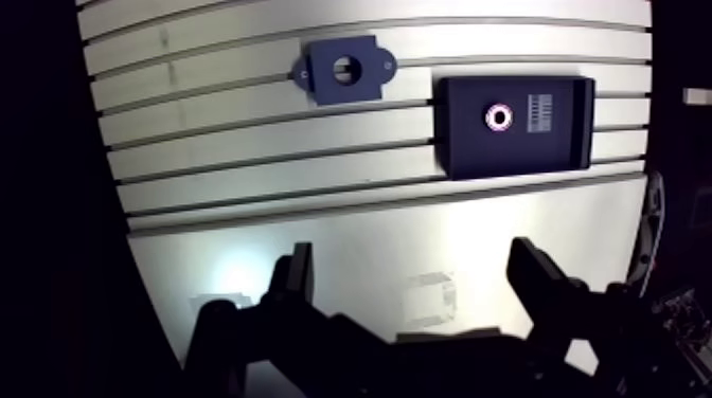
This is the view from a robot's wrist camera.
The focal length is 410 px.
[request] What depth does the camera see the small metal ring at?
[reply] 46.7 centimeters
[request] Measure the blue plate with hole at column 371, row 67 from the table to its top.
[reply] 2.7 centimeters
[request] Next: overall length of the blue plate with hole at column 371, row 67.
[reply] 12.1 centimeters
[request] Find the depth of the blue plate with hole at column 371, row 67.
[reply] 43.5 centimeters
